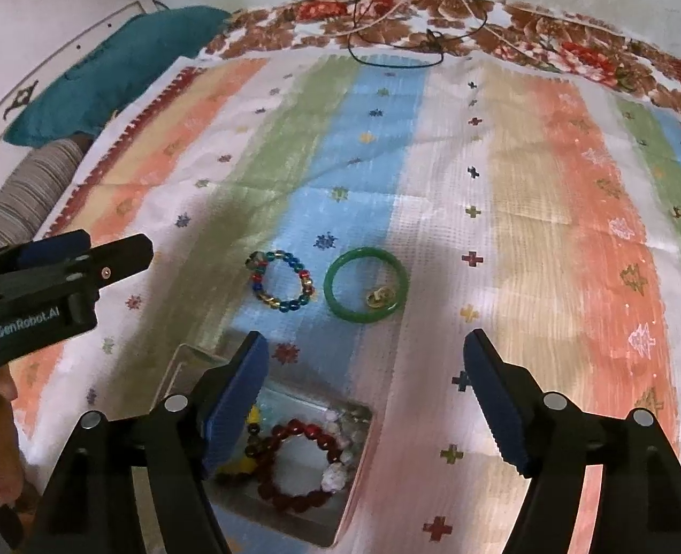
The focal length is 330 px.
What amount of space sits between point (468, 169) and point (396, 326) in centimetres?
20.1

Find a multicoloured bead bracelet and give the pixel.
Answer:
(283, 281)

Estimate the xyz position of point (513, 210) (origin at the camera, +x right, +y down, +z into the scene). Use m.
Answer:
(0.178, -0.067, 0.301)

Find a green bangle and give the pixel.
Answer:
[366,283]

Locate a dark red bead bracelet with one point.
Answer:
[298, 463]

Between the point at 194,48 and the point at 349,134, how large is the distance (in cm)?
64.9

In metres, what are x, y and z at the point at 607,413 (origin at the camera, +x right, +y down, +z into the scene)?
(0.215, 0.119, 0.187)

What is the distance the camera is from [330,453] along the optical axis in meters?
0.215

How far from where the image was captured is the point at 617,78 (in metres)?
0.422

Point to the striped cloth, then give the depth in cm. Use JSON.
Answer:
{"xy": [560, 227], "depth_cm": 28.2}

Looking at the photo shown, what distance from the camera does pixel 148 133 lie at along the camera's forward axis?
1.667 feet

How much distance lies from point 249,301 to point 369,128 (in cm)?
27.4

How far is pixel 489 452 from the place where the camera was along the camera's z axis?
195mm

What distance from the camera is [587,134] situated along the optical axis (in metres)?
0.358

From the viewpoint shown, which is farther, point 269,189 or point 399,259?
point 269,189

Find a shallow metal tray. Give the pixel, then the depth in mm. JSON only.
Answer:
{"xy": [188, 361], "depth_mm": 215}

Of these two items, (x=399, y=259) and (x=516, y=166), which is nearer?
(x=399, y=259)

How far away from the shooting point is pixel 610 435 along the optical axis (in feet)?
0.188

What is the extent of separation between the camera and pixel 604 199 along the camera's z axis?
0.962ft

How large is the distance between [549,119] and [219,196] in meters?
0.483

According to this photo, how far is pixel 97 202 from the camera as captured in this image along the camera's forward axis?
16.67 inches
